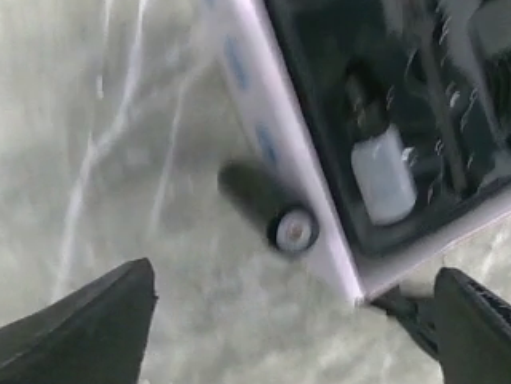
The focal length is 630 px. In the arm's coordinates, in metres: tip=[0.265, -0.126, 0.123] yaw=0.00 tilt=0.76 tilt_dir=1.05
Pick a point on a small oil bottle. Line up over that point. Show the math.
Small oil bottle: at (380, 172)
Spot straight below the gripper: (182, 185)
Error right in the picture ≈ 0.057 m
Error up in the picture ≈ 0.011 m
Picture right, in the arm's axes = (cos(yaw), sin(yaw)) = (cos(0.00), sin(0.00)) = (1.000, 0.000)
Picture up, in the arm's axes = (-sin(yaw), cos(yaw)) = (0.000, 1.000)
Move = error right * picture right + error up * picture up = 0.057 * (1.000, 0.000) + 0.011 * (0.000, 1.000) = (0.057, 0.011) m
Goal = tip + move = (0.265, -0.126) + (0.057, 0.011) = (0.322, -0.115) m
Distance to move = sqrt(0.057^2 + 0.011^2) = 0.058 m
Lined up before the move (within 0.02 m)? 0.058 >= 0.02, so no
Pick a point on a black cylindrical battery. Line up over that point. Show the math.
Black cylindrical battery: at (272, 208)
Spot straight below the gripper: (182, 185)
Error right in the picture ≈ 0.014 m
Error up in the picture ≈ 0.004 m
Picture right, in the arm's axes = (cos(yaw), sin(yaw)) = (cos(0.00), sin(0.00)) = (1.000, 0.000)
Picture up, in the arm's axes = (-sin(yaw), cos(yaw)) = (0.000, 1.000)
Move = error right * picture right + error up * picture up = 0.014 * (1.000, 0.000) + 0.004 * (0.000, 1.000) = (0.014, 0.004) m
Goal = tip + move = (0.265, -0.126) + (0.014, 0.004) = (0.279, -0.122) m
Distance to move = sqrt(0.014^2 + 0.004^2) = 0.015 m
Lined up before the move (within 0.02 m)? 0.015 < 0.02, so yes
